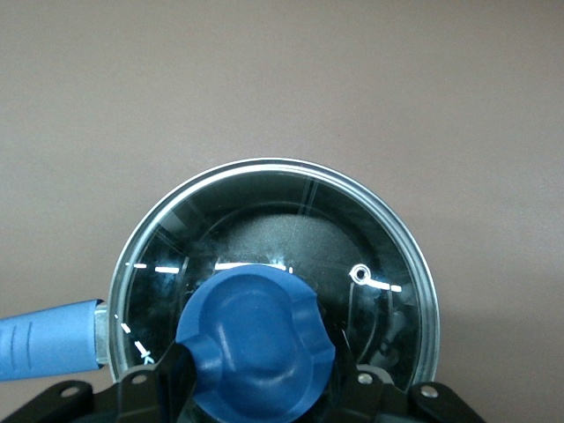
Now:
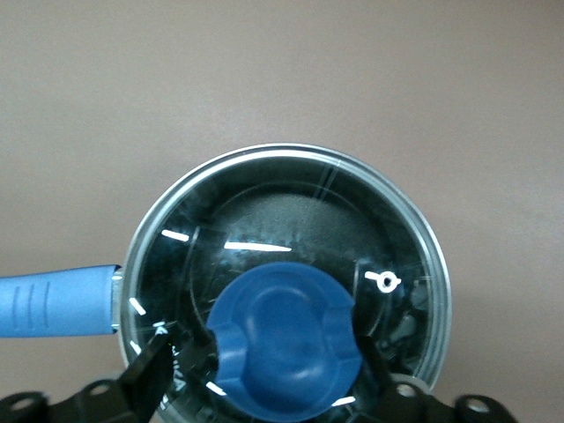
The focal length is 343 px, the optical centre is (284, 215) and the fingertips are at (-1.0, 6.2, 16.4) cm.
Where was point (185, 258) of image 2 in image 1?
[175, 288]
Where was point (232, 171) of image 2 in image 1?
[208, 193]
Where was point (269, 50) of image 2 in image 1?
[234, 85]
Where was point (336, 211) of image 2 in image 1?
[319, 226]
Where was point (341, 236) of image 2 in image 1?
[325, 249]
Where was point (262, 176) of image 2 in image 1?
[243, 198]
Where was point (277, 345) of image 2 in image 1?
[250, 350]
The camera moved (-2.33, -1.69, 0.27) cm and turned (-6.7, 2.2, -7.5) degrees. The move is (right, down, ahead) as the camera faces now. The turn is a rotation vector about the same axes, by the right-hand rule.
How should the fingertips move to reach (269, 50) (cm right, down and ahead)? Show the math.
Same point in image 1: (234, 85)
Lens distortion: small
Without the rotation = (234, 85) rotated by (6.7, -2.2, 7.5) degrees = (239, 29)
Shift in x = 239 - 269 = -30 px
Pixels from centre = 239 - 284 = -45 px
Depth = (focal length * move right - pixels from centre * move ahead) / shift = (343 * (-2.33) - (-45) * 0.27) / (-30) = (-799.19 - (-12.15)) / (-30) = -787.04 / (-30) = 26.2 cm
Right of the camera = (x - centre x) * depth / focal length = (269 - 284) * 26.2 / 343 = -1.1 cm
Down from the camera = (y - centre y) * depth / focal length = (50 - 215) * 26.2 / 343 = -12.6 cm
Offset = (right, down, depth) - fingertips = (-1.1, -12.6, 26.2) - (-1.0, 6.2, 16.4) = (-0.1, -18.8, 9.8) cm
Would the fingertips close on that exact spot? no
